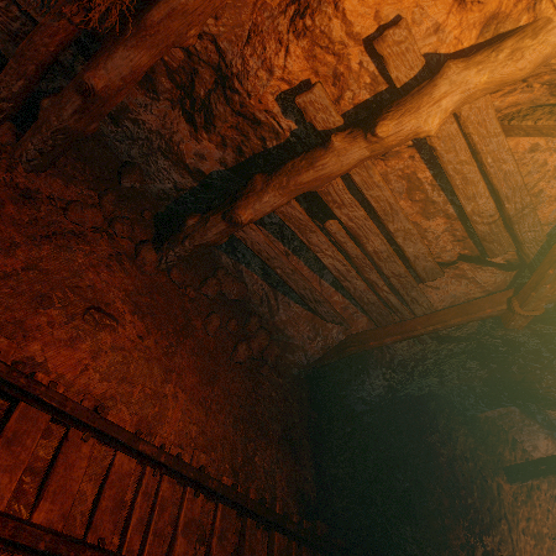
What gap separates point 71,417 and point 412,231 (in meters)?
3.45

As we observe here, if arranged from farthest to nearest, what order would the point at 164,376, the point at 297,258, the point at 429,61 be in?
the point at 297,258
the point at 164,376
the point at 429,61

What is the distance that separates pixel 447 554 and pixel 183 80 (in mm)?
7066

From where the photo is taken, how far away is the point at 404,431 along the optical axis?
7097 millimetres

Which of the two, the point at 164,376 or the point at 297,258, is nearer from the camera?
the point at 164,376

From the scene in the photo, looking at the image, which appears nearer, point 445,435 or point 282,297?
point 282,297

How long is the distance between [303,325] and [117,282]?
261cm

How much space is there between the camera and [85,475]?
112 inches

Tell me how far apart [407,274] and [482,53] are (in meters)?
2.45

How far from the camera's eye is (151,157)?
165 inches

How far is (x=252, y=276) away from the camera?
17.2ft

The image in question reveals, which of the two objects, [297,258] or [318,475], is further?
[318,475]

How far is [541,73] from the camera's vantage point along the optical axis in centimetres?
297

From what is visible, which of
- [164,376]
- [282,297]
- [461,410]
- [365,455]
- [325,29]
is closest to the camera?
[325,29]

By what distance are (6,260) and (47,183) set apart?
2.95 feet

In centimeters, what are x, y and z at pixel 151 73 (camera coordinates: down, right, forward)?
(-197, -122, 353)

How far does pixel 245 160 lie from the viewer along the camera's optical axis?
156 inches

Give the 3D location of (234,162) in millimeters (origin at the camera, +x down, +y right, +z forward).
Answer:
(-1221, -470, 4022)

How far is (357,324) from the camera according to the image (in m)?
5.40

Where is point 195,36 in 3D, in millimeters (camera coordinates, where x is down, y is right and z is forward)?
(-1684, -573, 2560)

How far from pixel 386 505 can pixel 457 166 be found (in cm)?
482

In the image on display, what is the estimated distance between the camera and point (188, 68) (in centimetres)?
343

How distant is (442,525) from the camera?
645 centimetres
